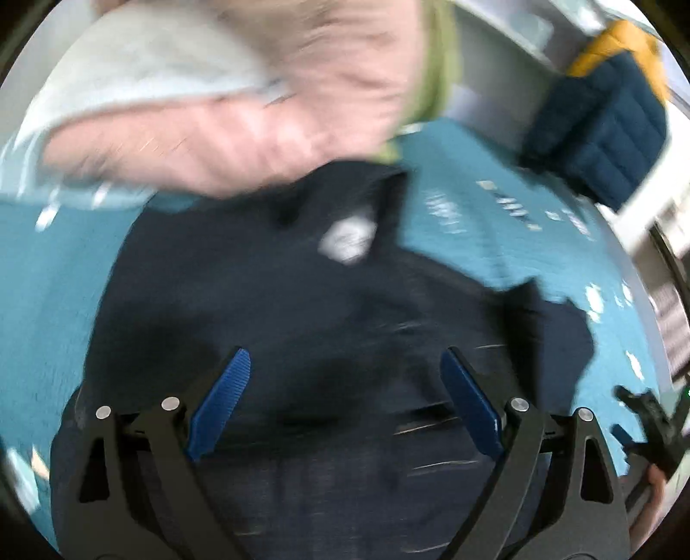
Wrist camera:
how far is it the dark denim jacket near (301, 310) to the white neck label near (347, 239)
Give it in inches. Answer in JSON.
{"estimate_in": 3.4}

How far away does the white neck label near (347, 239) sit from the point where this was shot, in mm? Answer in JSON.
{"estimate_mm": 261}

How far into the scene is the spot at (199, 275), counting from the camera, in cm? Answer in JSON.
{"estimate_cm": 20.8}

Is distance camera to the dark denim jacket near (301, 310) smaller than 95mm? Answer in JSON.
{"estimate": false}

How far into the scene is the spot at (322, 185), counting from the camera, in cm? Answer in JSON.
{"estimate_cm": 23.3}

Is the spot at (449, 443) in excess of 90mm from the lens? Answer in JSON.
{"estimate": true}

